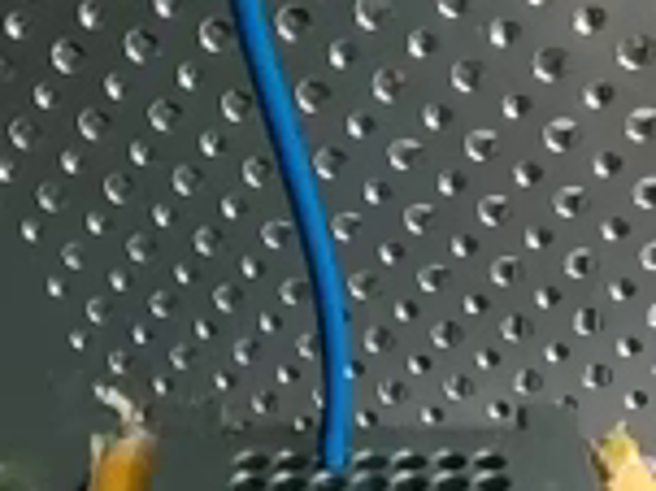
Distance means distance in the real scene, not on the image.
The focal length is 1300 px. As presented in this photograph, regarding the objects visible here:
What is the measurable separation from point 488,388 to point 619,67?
0.110 m

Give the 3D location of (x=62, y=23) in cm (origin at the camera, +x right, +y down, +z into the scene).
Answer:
(-6.6, -5.5, 33.2)

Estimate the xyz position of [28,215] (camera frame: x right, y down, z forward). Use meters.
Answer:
(-0.084, -0.008, 0.369)

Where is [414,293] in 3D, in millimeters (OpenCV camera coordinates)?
(24, 13, 366)

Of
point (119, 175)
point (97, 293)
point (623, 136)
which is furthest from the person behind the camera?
point (97, 293)

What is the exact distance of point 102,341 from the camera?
393 millimetres

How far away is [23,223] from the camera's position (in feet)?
1.219

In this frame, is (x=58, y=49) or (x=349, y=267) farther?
(x=349, y=267)

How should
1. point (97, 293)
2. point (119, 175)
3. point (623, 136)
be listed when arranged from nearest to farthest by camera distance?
1. point (623, 136)
2. point (119, 175)
3. point (97, 293)

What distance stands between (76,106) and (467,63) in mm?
103

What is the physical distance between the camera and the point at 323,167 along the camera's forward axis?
34.9 cm

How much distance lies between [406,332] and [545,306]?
0.133 ft

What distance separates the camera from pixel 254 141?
34.4 cm

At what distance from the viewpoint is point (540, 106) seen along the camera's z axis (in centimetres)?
32.6

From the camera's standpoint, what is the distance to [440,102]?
0.330 metres

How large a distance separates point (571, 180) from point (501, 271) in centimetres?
3.7

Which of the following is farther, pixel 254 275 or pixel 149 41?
pixel 254 275

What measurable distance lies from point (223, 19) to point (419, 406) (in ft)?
0.439

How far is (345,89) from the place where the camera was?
33.1 cm

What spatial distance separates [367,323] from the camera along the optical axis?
1.229 ft

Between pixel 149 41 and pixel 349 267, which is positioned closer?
pixel 149 41

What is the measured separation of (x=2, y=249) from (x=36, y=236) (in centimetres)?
1.2

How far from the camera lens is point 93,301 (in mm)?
387
